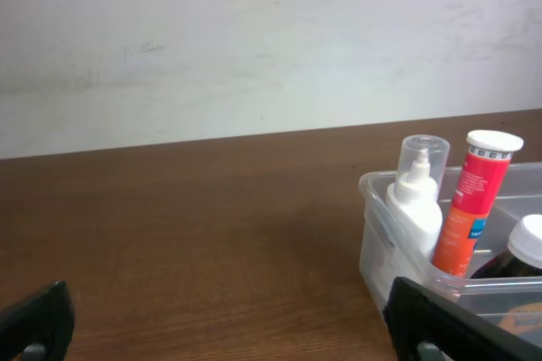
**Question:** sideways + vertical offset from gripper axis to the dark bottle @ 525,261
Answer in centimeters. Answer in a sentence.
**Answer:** It's 17.8 centimeters to the right and 5.8 centimeters down in the gripper's frame.

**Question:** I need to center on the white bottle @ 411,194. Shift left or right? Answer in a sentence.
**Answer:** To line up with the white bottle @ 411,194, the gripper must shift right.

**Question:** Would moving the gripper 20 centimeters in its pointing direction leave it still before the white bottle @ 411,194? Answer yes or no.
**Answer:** no

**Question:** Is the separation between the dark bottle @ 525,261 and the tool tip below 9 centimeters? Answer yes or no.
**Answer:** no

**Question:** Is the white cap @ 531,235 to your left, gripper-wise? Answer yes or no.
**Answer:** no

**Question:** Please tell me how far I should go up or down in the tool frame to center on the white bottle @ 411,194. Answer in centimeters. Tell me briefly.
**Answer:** Go 4.5 centimeters down.

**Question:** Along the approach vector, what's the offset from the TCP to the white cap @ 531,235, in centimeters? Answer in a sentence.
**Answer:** In the pointing direction, the distance still to close between the jaws and the white cap @ 531,235 is 9.0 centimeters.

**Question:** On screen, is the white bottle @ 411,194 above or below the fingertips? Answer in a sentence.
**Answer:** The white bottle @ 411,194 appears above the fingertips in the picture.

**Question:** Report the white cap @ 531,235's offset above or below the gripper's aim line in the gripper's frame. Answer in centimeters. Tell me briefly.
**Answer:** Move 4.3 centimeters down.

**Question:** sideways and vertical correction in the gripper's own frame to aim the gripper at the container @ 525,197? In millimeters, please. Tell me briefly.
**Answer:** Shift 285 millimeters to the right and 80 millimeters down.

